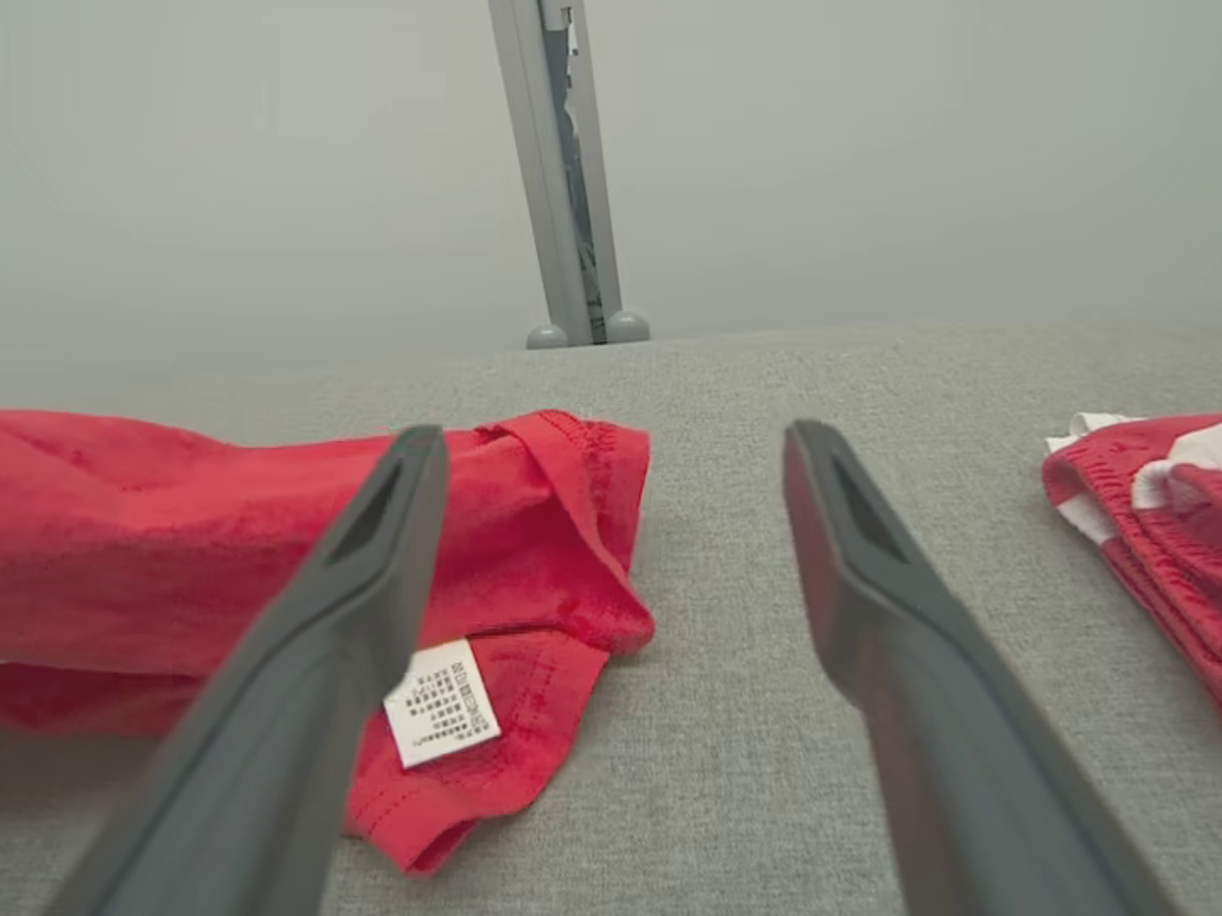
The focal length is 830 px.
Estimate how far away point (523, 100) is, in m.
0.670
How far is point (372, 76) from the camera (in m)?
0.663
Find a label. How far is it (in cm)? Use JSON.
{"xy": [443, 719], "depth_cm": 21.3}
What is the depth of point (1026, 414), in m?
0.342
